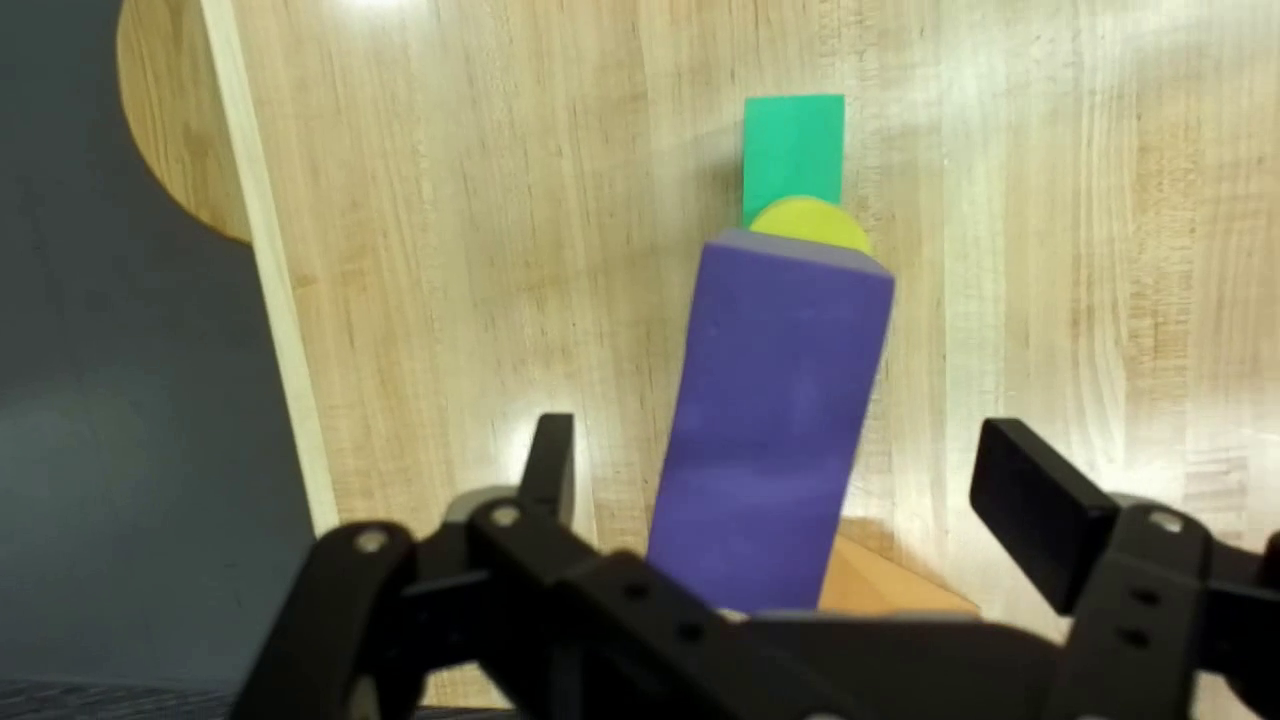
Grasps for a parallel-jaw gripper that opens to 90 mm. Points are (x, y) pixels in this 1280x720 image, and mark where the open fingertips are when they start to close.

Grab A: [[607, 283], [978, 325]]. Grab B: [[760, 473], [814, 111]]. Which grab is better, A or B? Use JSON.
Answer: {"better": "A", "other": "finger_hits_object"}

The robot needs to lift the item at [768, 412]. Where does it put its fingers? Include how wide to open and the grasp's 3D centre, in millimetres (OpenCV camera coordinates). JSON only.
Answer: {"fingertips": [[643, 369], [895, 422]], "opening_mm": 58, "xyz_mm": [29, 8, 168]}

